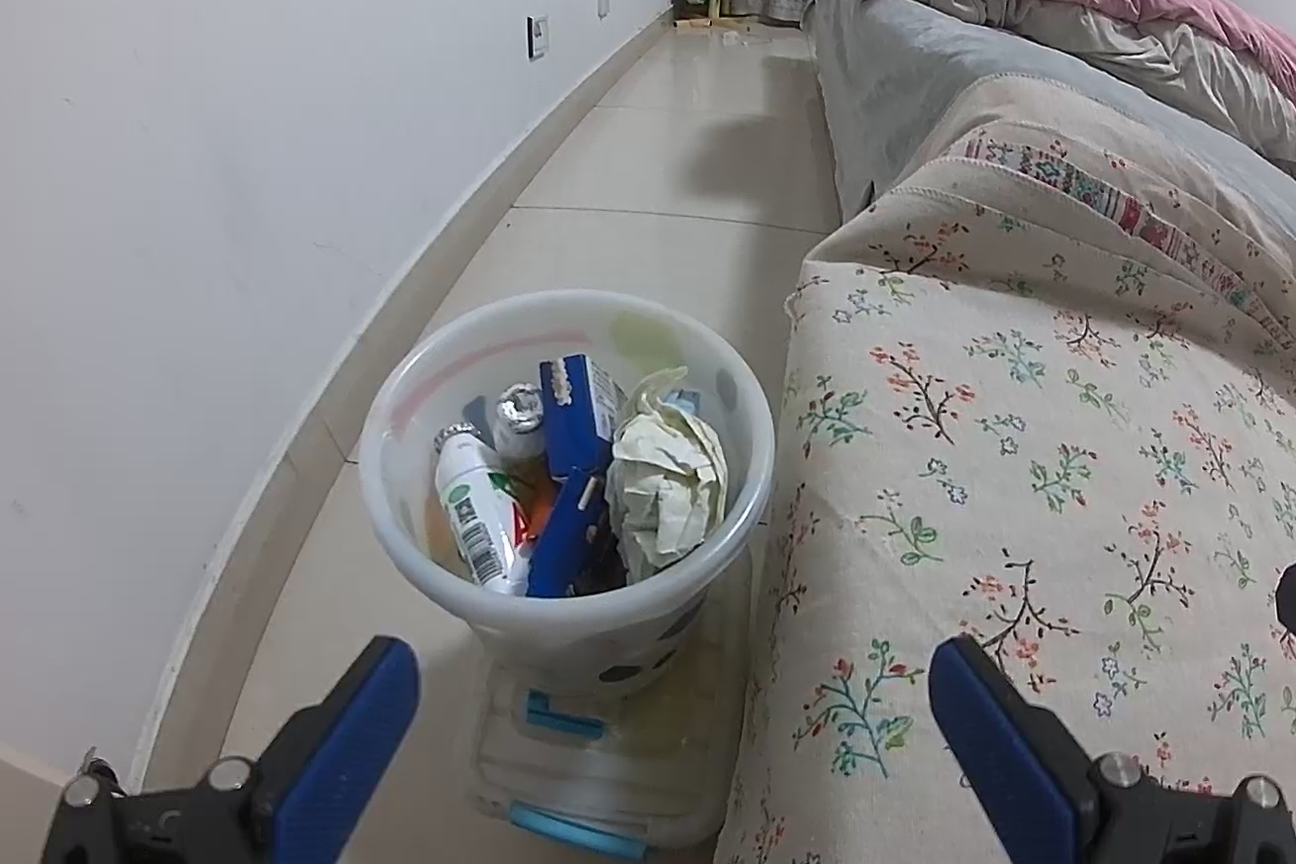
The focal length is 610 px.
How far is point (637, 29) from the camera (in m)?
1.603
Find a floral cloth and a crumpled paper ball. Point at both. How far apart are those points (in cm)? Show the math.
Floral cloth: at (1073, 485), depth ~ 23.6 cm
Crumpled paper ball: at (667, 480), depth ~ 22.7 cm
Gap in the image plane ~ 18.6 cm
Depth gap = 23.6 - 22.7 = 0.9 cm
Total distance = sqrt(gap in the image plane**2 + depth gap**2) = sqrt(18.6**2 + 0.9**2) = 18.6 cm
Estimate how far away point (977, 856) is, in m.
0.146
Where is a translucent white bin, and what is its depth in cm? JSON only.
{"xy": [420, 406], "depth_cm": 29.1}
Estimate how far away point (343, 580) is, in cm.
54.5
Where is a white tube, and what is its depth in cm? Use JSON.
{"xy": [474, 515], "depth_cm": 28.2}
